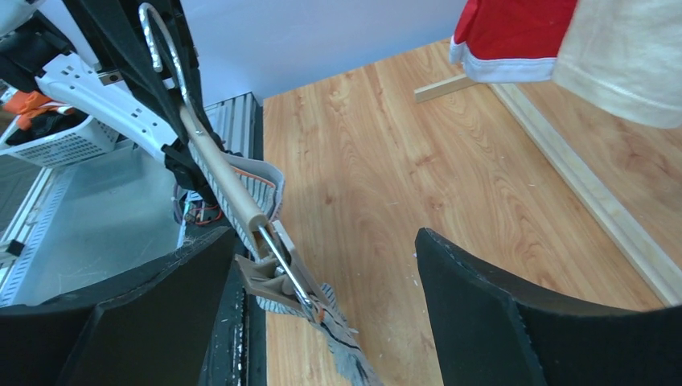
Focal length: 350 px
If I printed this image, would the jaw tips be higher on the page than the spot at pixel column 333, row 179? no
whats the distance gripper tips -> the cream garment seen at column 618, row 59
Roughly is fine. roughly 0.22 meters
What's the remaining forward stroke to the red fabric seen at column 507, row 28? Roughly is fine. roughly 0.16 meters
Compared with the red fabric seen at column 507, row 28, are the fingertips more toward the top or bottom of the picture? bottom
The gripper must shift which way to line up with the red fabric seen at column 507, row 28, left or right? right
